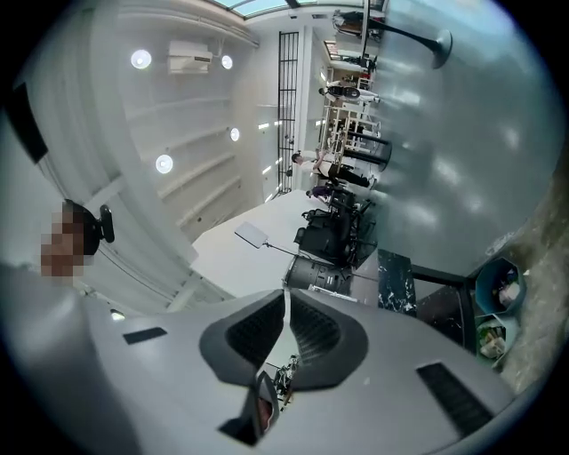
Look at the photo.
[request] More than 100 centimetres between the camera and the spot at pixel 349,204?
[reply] Yep
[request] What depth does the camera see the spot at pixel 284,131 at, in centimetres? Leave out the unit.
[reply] 589.7
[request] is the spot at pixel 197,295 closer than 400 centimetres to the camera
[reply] Yep
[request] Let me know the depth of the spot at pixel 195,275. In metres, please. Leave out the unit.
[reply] 2.173
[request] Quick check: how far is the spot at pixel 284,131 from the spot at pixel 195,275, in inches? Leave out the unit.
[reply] 271.0
